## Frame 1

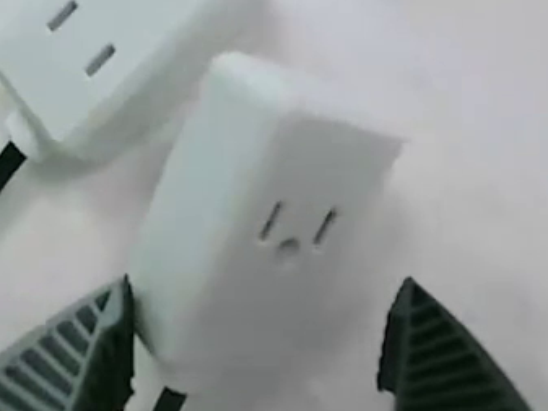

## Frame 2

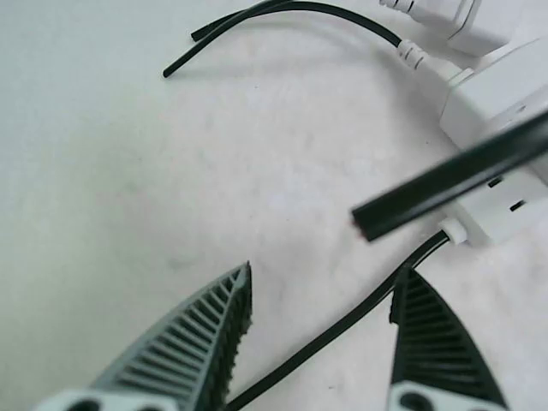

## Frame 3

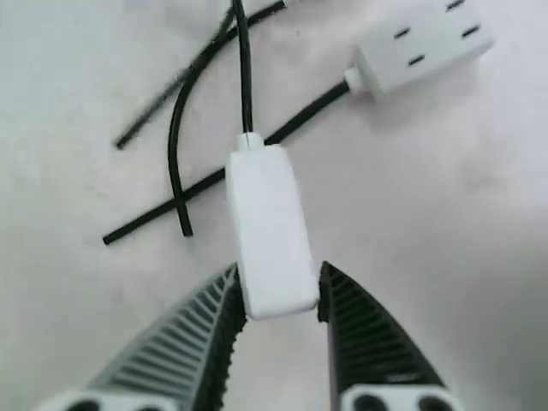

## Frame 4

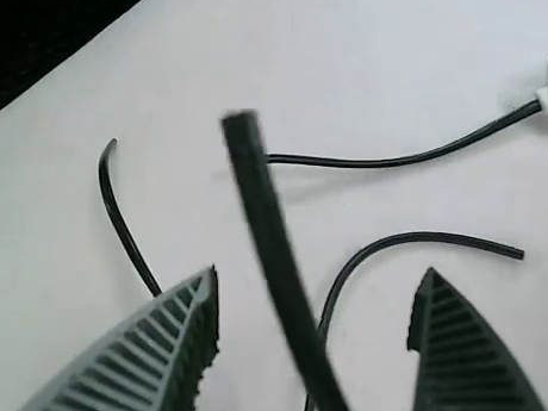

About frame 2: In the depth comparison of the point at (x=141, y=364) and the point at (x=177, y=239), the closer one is the point at (x=141, y=364).
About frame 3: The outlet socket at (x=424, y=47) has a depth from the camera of 14.5 cm.
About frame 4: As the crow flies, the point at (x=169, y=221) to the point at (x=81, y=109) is 8.8 cm.
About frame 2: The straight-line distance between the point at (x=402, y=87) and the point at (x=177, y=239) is 12.0 cm.
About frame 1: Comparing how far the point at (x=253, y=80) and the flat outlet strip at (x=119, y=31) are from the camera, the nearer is the point at (x=253, y=80).
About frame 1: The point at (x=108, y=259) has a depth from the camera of 14.7 cm.
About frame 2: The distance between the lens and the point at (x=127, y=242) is 17.6 cm.
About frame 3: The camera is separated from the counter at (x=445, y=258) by 16.2 cm.
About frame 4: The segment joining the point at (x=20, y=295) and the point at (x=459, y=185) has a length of 20.1 cm.
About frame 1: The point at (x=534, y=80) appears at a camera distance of 13.6 cm.
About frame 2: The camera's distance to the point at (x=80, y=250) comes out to 17.9 cm.
